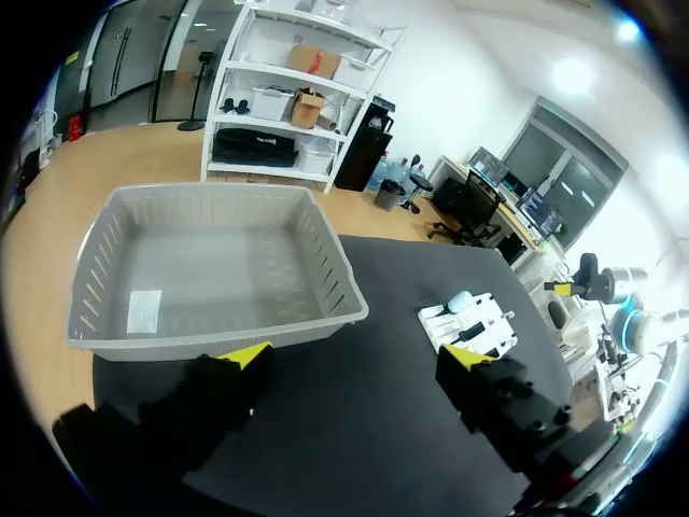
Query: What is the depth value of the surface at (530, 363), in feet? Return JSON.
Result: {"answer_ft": 1.4}
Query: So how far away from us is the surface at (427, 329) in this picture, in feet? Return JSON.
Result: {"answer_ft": 1.2}
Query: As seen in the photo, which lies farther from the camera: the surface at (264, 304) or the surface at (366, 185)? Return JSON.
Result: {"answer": "surface at (366, 185)"}
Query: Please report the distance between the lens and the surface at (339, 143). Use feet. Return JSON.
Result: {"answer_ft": 5.9}
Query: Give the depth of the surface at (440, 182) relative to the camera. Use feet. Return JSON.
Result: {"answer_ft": 9.1}
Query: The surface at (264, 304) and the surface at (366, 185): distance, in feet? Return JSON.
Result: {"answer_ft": 7.6}
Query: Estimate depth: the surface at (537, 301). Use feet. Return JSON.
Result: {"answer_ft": 6.0}
